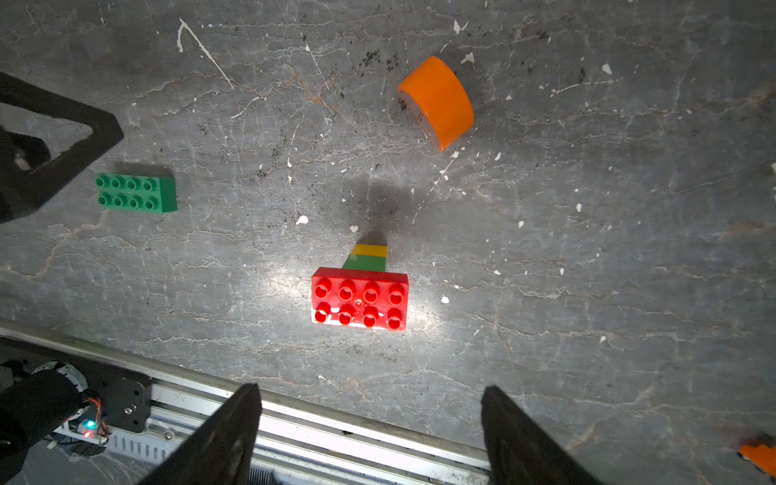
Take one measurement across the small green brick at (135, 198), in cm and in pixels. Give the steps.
Real span ≈ 3.1 cm
Edge pixels: (135, 211), (137, 176)
Span in the image = √((137 − 135)² + (211 − 176)²) = 35 px
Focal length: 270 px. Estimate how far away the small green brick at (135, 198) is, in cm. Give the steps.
Distance from the camera = focal length × real span / span in the image = 270 × 3.1 / 35 = 23.9 cm
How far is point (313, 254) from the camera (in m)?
0.28
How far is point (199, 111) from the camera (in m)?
0.26
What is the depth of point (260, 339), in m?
0.30
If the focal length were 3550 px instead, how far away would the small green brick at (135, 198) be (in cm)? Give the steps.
Distance from the camera = focal length × real span / span in the image = 3550 × 3.1 / 35 = 314.4 cm
